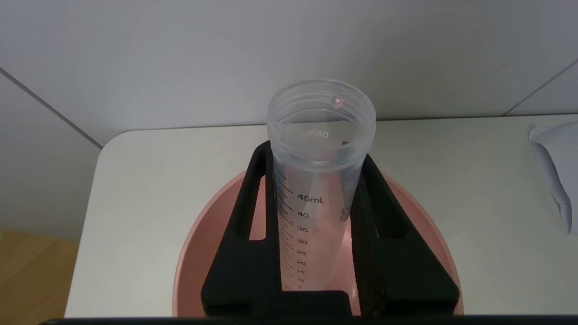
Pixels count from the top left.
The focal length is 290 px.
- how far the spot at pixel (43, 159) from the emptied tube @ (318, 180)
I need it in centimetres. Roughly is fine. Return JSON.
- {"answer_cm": 34}
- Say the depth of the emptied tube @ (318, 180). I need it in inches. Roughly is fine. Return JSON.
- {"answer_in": 4}
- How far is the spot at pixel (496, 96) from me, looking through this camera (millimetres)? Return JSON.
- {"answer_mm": 256}
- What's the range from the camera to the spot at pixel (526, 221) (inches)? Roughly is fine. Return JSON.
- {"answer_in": 10}
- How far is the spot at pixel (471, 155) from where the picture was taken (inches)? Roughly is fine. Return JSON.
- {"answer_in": 11}
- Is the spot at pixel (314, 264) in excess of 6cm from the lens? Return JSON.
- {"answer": true}
